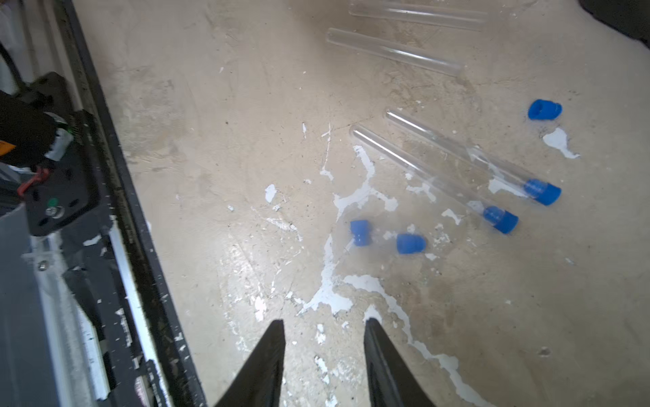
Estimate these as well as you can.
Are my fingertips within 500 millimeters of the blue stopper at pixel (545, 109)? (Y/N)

Y.

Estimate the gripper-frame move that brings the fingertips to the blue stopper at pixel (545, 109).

You'd move 198 millimeters to the right, 67 millimeters up and 157 millimeters forward.

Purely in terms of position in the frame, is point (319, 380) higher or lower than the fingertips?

Point (319, 380) is lower in the frame.

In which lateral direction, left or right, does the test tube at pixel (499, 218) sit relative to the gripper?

It's right for the test tube at pixel (499, 218).

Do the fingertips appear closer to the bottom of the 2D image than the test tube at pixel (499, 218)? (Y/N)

Y.

